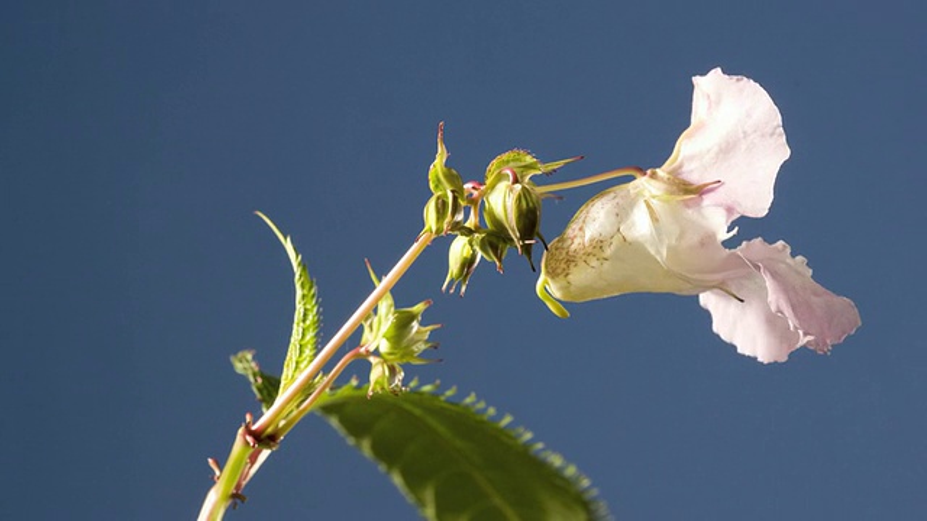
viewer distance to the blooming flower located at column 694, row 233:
29.0 centimeters
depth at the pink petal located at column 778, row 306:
28.1 centimeters
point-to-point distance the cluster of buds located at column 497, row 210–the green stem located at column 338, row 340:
3.1 centimeters
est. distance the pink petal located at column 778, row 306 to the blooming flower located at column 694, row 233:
1.8 centimeters
